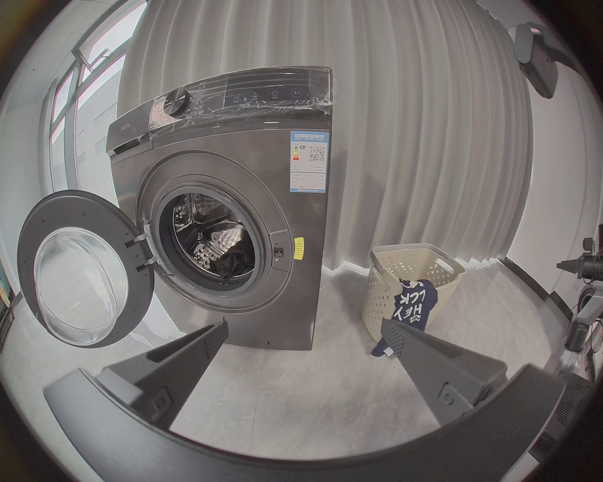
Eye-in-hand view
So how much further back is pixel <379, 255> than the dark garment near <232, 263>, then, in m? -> 0.114 m more distance.
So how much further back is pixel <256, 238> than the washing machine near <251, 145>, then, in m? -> 0.087 m more distance.
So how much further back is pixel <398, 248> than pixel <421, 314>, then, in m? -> 0.241 m more distance.
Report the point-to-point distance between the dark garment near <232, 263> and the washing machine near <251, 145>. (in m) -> About 0.392 m, straight-line.
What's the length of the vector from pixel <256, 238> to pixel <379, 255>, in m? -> It comes to 0.519 m.
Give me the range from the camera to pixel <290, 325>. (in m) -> Roughly 0.473 m.
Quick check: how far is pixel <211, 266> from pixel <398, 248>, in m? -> Close to 0.747 m.
